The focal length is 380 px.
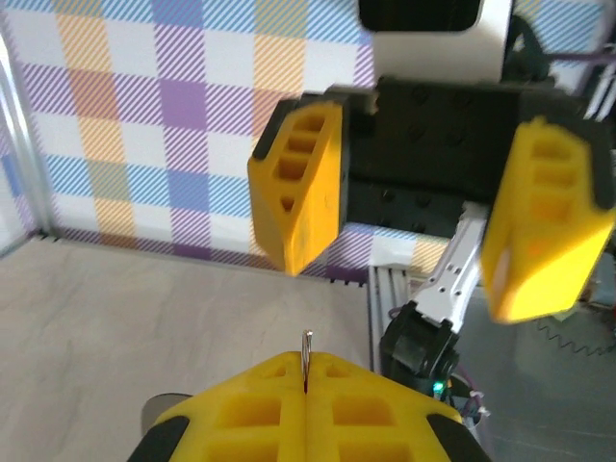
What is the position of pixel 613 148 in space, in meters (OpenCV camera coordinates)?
(0.092, -0.025, 0.110)

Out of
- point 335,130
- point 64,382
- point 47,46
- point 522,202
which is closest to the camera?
point 522,202

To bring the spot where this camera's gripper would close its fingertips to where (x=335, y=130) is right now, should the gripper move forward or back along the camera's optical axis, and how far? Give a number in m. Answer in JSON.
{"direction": "forward", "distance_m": 0.041}

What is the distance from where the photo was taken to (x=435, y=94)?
0.144 m

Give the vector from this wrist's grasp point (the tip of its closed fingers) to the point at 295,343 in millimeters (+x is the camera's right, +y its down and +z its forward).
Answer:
(-13, 145, 520)

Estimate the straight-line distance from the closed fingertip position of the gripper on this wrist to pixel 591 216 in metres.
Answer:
0.082

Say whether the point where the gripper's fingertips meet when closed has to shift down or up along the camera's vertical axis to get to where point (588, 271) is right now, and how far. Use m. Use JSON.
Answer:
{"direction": "up", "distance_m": 0.025}

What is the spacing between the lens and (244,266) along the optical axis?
2.823 feet

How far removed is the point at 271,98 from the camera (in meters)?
0.683

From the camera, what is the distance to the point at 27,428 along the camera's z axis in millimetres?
452

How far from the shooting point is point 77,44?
26.52 inches

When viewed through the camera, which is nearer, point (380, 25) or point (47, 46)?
point (380, 25)

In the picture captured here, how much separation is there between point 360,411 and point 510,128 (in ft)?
0.392

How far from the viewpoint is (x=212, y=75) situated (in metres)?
0.675

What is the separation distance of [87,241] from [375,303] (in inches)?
26.79

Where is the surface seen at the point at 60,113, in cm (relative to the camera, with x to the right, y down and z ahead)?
(-47.9, -23.6, 73.9)

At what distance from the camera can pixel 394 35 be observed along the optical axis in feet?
0.473

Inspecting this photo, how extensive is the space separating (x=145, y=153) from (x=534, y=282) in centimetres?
79.0

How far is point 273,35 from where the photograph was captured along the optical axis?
0.629m

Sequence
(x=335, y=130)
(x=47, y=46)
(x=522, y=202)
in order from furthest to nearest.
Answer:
(x=47, y=46) > (x=335, y=130) > (x=522, y=202)

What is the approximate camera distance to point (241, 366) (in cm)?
56.2

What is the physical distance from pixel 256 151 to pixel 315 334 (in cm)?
54.4

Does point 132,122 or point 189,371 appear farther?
point 132,122

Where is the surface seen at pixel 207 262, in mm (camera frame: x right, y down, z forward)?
(-200, 63, 796)

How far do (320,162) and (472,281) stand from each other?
0.393 m

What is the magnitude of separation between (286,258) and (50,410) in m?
0.528

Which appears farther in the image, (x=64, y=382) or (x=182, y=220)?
(x=182, y=220)
